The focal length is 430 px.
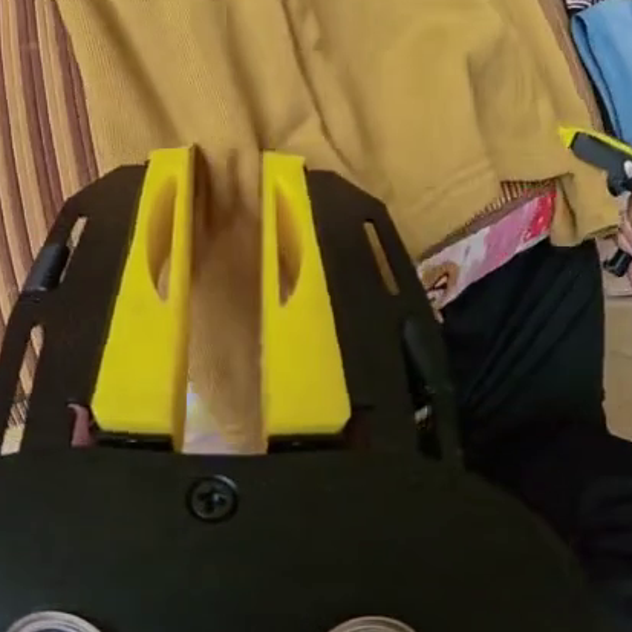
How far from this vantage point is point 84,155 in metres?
0.17

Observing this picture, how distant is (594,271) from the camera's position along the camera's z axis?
2.066ft

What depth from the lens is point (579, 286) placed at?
619mm

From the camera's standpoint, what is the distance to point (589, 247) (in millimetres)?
635

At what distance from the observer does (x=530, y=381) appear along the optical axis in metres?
0.60

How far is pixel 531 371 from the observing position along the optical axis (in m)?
0.60

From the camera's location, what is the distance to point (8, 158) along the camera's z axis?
14.7cm

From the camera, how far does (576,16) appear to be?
597 millimetres

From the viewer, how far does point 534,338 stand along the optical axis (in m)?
0.61
